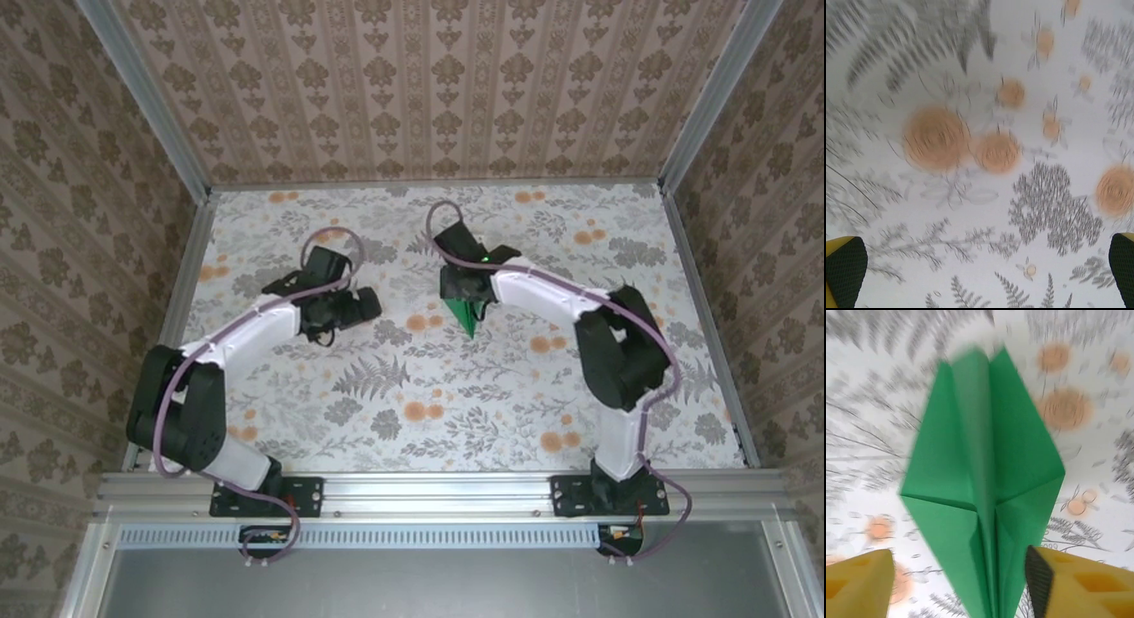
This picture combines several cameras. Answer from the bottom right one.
Q1. Side offset from my fingertips to the paper plane located at 982,496?
A1. 1.3 cm to the right.

Q2. How far away along the pointing direction is the paper plane located at 982,496 from the gripper fingertips?
A2. 5.3 cm.

